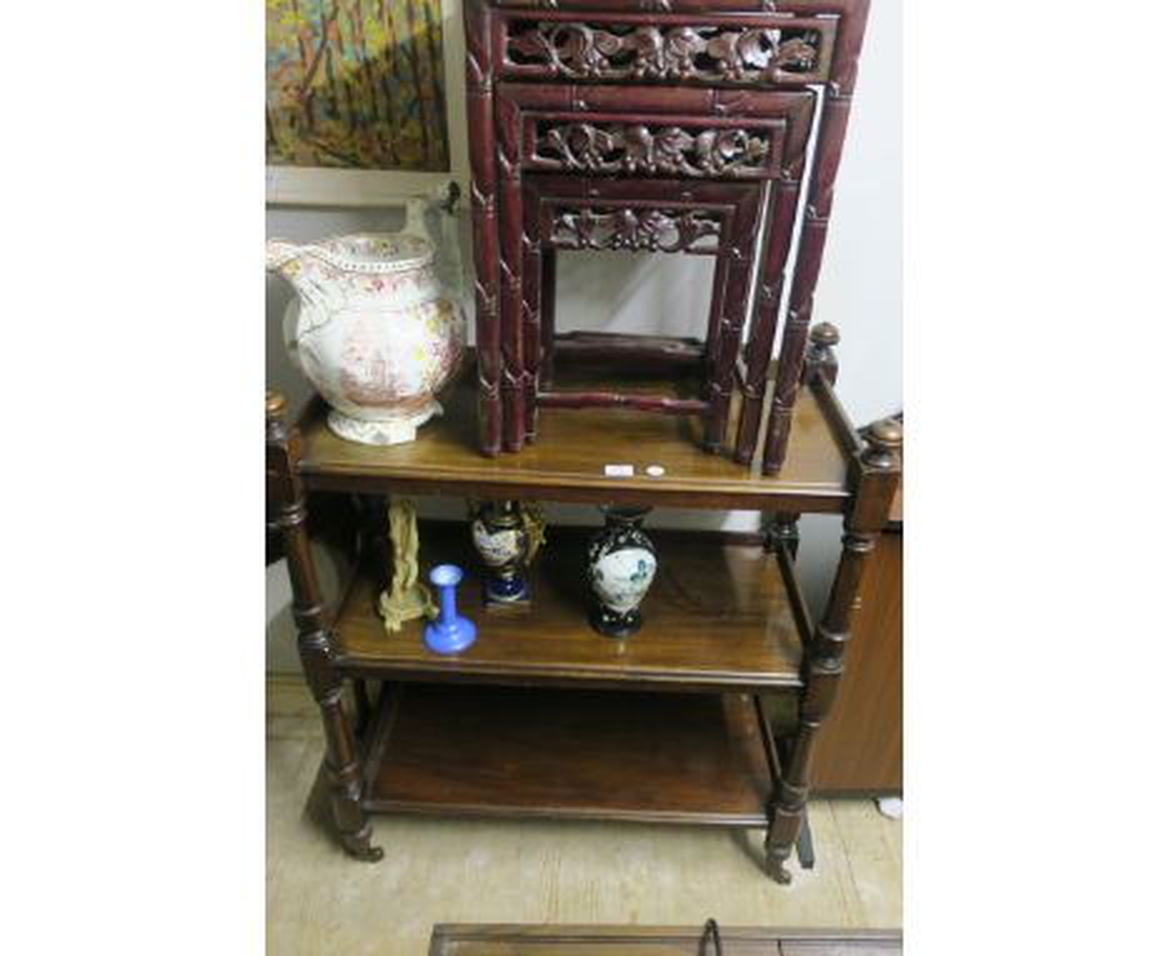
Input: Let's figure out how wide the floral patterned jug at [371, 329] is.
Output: 32 centimetres
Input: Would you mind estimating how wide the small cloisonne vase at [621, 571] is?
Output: 11 centimetres
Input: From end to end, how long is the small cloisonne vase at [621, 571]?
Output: 22 centimetres
